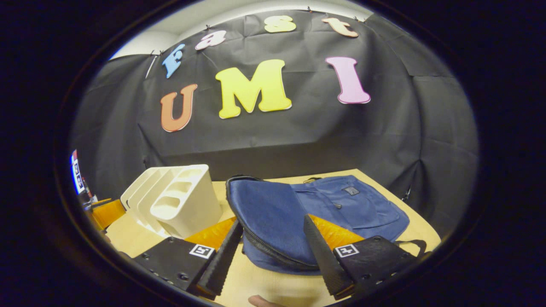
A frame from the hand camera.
<question>Can you tell me whether the blue schoolbag seen at column 349, row 204 or pixel column 251, row 88 is closer to the camera?</question>
<answer>the blue schoolbag seen at column 349, row 204</answer>
<question>Can you tell me whether pixel column 320, row 175 or pixel column 313, row 120 is closer to the camera?</question>
<answer>pixel column 313, row 120</answer>
<question>Can you tell me whether pixel column 363, row 90 or pixel column 196, row 211 is closer to the camera?</question>
<answer>pixel column 196, row 211</answer>
